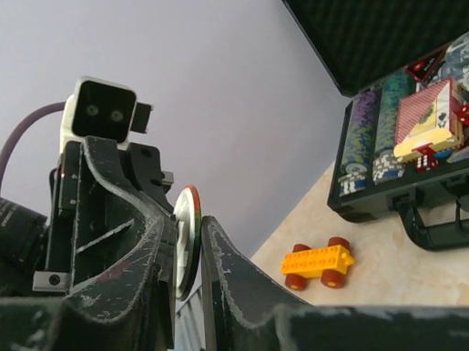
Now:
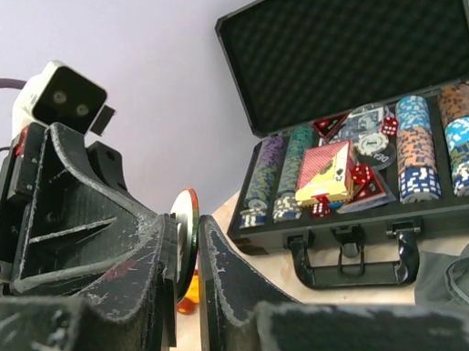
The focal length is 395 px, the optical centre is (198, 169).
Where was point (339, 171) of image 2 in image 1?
[441, 116]
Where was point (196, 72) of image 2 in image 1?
[269, 45]
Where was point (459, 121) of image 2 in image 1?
out of view
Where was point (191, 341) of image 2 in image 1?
hidden
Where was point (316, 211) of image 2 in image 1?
[421, 165]
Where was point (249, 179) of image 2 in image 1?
[343, 143]
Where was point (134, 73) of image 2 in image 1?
[207, 61]
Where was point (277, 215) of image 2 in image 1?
[377, 176]
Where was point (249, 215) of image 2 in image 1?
[347, 182]
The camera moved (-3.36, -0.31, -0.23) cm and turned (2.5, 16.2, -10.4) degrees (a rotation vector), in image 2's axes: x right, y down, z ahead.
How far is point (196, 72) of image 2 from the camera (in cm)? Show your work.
Match in image 1: (269, 45)
Lens distortion: small
Without the rotation = (269, 45) rotated by (-2.5, -16.2, 10.4) degrees = (176, 70)
Shift in x = 176 − 196 = -20 px
Pixels from centre = 176 − 198 = -22 px
Depth = (focal length × move right − pixels from centre × move ahead) ÷ shift = (395 × (-3.36) − (-22) × (-0.23)) ÷ (-20) = (-1327.2 − 5.06) ÷ (-20) = -1332.26 ÷ (-20) = 66.6 cm
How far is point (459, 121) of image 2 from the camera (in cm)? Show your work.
Match in image 1: out of view, so can't triangulate
Depth ≈ 44.4 cm
